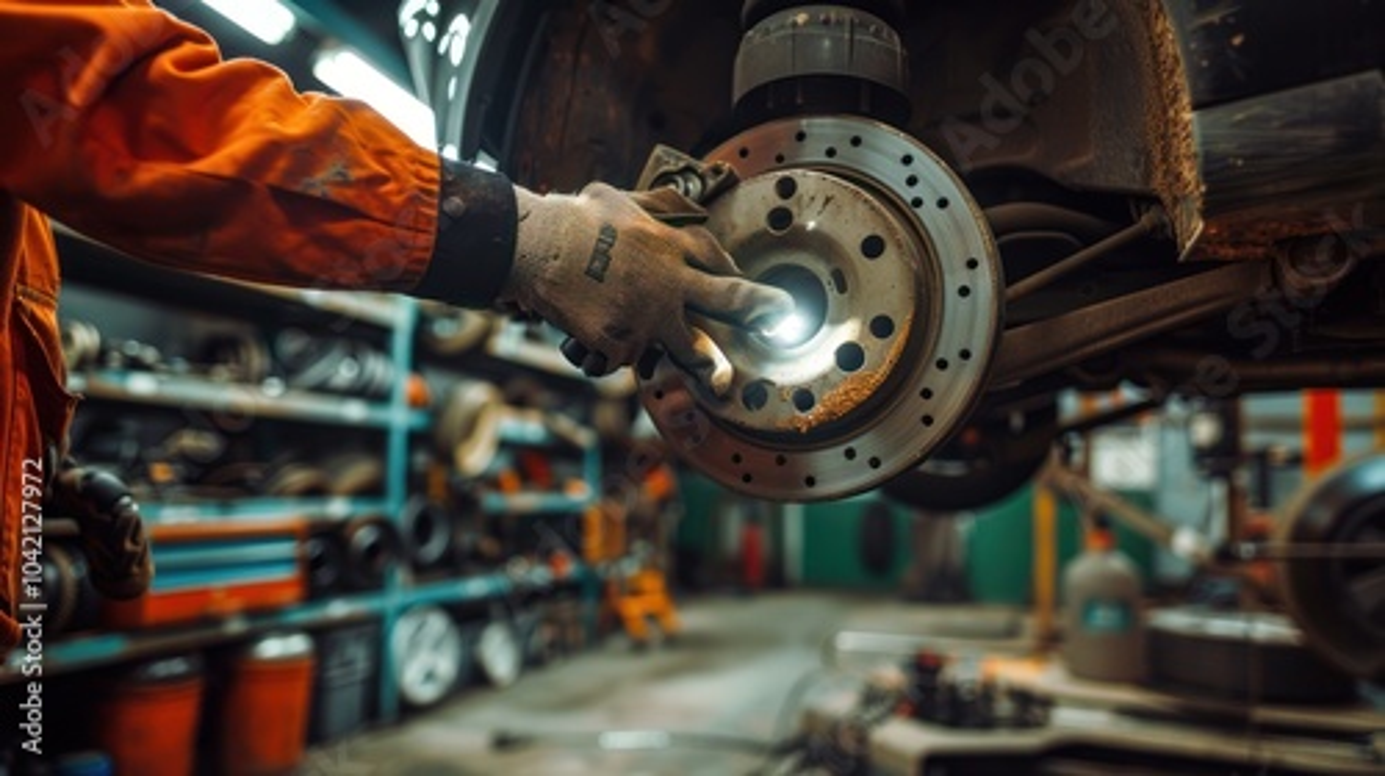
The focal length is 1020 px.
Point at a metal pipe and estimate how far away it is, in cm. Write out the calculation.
Position in the image: (1087, 256)
Opposite edges: (1006, 297), (1162, 217)
Size in pixels = sqrt((1162 - 1006)^2 + (297 - 217)^2) = 175 px
True size: about 14.3 cm
Distance = focal length * true size / size in pixels = 1020 * 14.3 / 175 = 83.3 cm
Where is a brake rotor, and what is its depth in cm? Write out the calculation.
Position in the image: (849, 317)
Opposite edges: (785, 500), (893, 131)
Size in pixels = sqrt((893 - 785)^2 + (500 - 131)^2) = 384 px
True size: about 29.9 cm
Distance = focal length * true size / size in pixels = 1020 * 29.9 / 384 = 79.4 cm
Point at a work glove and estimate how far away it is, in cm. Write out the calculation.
Position in the image: (632, 281)
Opposite edges: (519, 236), (765, 325)
Size in pixels = sqrt((765 - 519)^2 + (325 - 236)^2) = 262 px
True size: about 18.8 cm
Distance = focal length * true size / size in pixels = 1020 * 18.8 / 262 = 73.2 cm
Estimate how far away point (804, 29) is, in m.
0.834
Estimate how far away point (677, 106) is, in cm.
107.7
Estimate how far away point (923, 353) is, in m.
0.792
